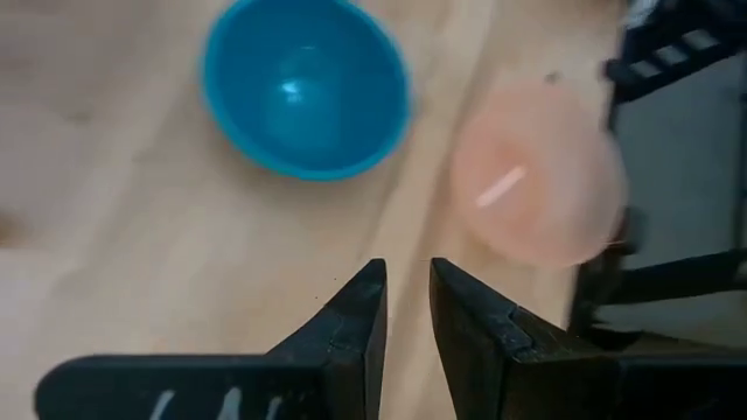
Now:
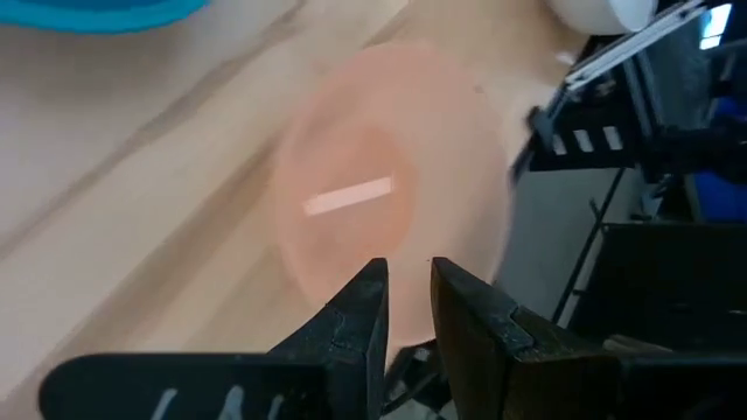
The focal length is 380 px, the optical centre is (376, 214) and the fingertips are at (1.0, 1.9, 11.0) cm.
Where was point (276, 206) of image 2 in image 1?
[461, 209]
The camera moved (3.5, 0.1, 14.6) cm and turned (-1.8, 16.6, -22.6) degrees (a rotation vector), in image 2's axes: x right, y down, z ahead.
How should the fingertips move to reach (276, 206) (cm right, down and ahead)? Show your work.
In image 1: (461, 209)
Lens distortion: small
Without the rotation = (461, 209) rotated by (1.8, -16.6, 22.6) degrees = (350, 209)
Shift in x = 350 - 276 = 74 px
Pixels from centre = 350 - 376 = -26 px
Depth = (focal length · move right - pixels from centre · move ahead) / shift = (380 · 3.5 - (-26) · 14.6) / 74 = (1330 - (-379.6)) / 74 = 1709.6 / 74 = 23.1 cm
Right of the camera = (x - centre x) · depth / focal length = (276 - 376) · 23.1 / 380 = -6.1 cm
Down from the camera = (y - centre y) · depth / focal length = (206 - 214) · 23.1 / 380 = -0.5 cm
Offset = (right, down, depth) - fingertips = (-6.1, -0.5, 23.1) - (1.0, 1.9, 11.0) = (-7.1, -2.4, 12.1) cm
Between the fingers? no
